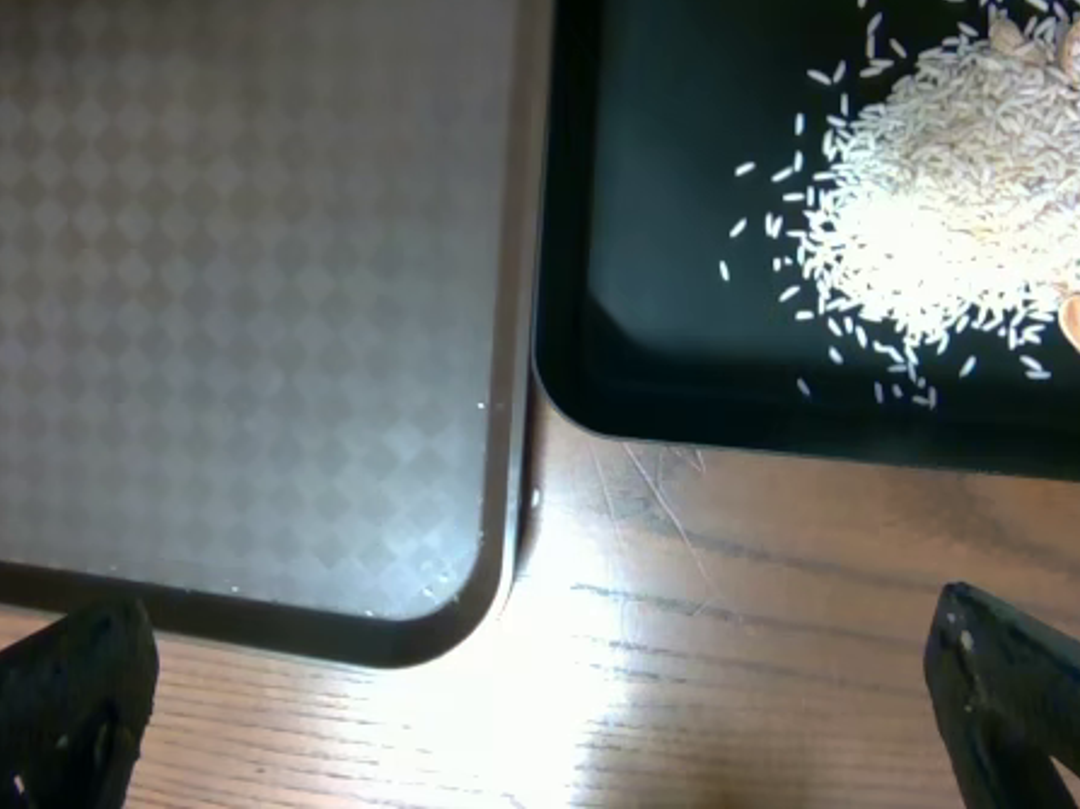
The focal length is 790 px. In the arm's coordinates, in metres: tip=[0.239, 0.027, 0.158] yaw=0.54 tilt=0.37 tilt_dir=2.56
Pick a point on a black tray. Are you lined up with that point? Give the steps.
Black tray: at (701, 20)
Where the gripper would land: (603, 451)
Gap right in the image ~ 0.026 m
Gap up in the image ~ 0.129 m
Image right, in the arm's axes = (cos(yaw), sin(yaw)) = (cos(0.54), sin(0.54)) = (0.858, 0.514)
Image up, in the arm's axes = (-sin(yaw), cos(yaw)) = (-0.514, 0.858)
Move = gap right * image right + gap up * image up = 0.026 * (0.858, 0.514) + 0.129 * (-0.514, 0.858) = (-0.044, 0.124) m
Goal = tip + move = (0.239, 0.027) + (-0.044, 0.124) = (0.195, 0.151) m
Distance to move = sqrt((-0.044)**2 + 0.124**2) = 0.132 m
Lined up (within 0.02 m)? 0.132 >= 0.02, so no
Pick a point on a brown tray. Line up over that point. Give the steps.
Brown tray: at (153, 158)
Where the gripper would land: (603, 451)
Gap right in the image ~ -0.164 m
Gap up in the image ~ 0.092 m
Image right, in the arm's axes = (cos(yaw), sin(yaw)) = (cos(0.54), sin(0.54)) = (0.858, 0.514)
Image up, in the arm's axes = (-sin(yaw), cos(yaw)) = (-0.514, 0.858)
Move = gap right * image right + gap up * image up = -0.164 * (0.858, 0.514) + 0.092 * (-0.514, 0.858) = (-0.188, -0.005) m
Goal = tip + move = (0.239, 0.027) + (-0.188, -0.005) = (0.051, 0.022) m
Distance to move = sqrt((-0.188)**2 + (-0.005)**2) = 0.188 m
Lined up to begin with (within 0.02 m)? 0.188 >= 0.02, so no
